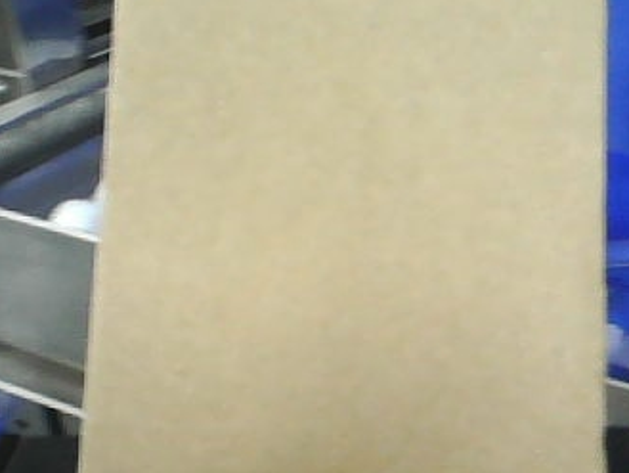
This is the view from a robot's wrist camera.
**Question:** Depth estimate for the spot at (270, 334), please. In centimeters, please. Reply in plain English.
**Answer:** Measured from the camera, the spot at (270, 334) is 8.5 cm away.

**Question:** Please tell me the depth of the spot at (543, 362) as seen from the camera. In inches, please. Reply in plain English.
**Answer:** The spot at (543, 362) is at a depth of 3.4 in.

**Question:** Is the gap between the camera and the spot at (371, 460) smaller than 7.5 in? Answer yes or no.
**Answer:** yes

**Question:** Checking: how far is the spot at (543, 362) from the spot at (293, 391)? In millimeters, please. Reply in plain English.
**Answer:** The estimated distance from the spot at (293, 391) to the spot at (543, 362) is 23 mm.

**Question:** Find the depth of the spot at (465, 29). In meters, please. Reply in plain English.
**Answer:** In this image, the depth of the spot at (465, 29) is roughly 0.085 m.

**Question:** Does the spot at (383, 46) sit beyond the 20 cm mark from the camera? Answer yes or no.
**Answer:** no

